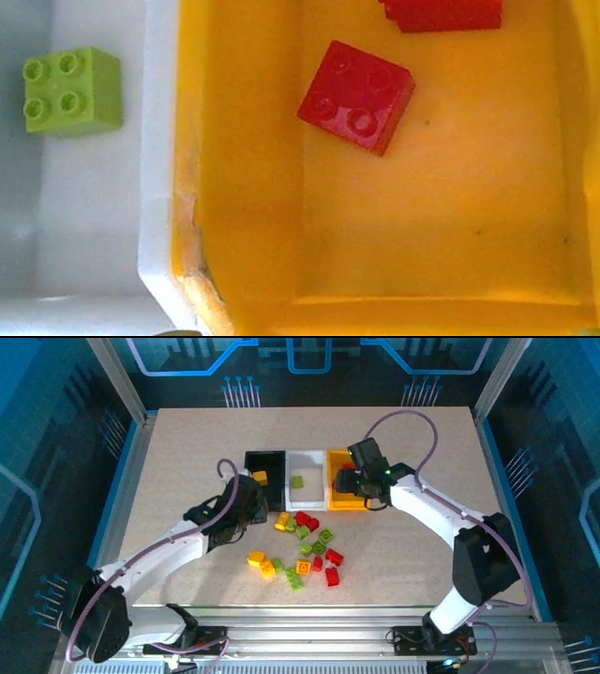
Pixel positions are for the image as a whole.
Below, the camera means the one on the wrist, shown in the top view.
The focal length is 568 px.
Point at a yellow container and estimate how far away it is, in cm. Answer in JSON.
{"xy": [418, 310], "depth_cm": 17.6}
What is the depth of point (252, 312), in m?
0.170
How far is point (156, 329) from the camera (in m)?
0.183
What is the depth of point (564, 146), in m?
0.201
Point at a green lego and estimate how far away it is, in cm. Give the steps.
Position in the image: (72, 90)
Edges: (70, 49), (74, 135)
Size in the image = √((74 − 70)² + (135 − 49)²) = 86 px
Actual size ≈ 3.5 cm
Depth = focal length × actual size ÷ size in the image = 568 × 3.5 ÷ 86 = 23.1 cm
